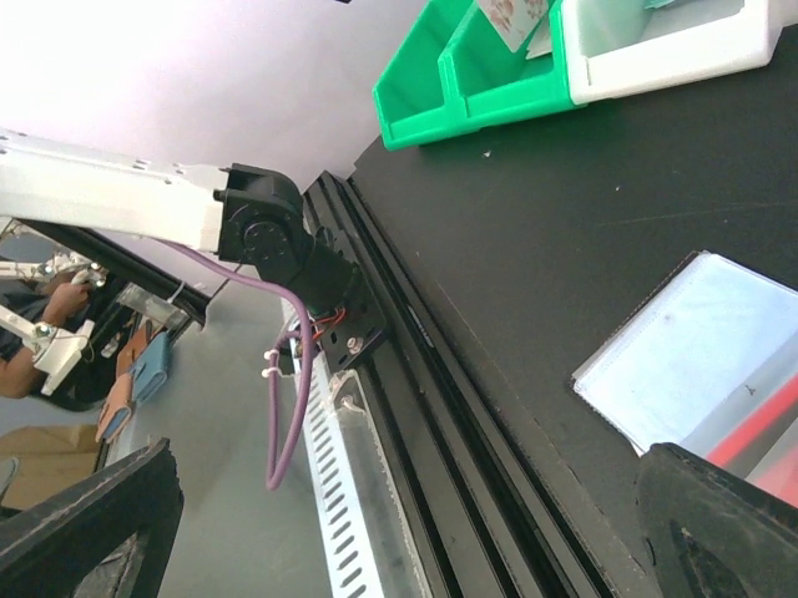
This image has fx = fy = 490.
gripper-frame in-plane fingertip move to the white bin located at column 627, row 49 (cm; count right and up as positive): (14, 8)
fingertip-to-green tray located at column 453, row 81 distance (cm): 41
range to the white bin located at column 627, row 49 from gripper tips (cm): 33
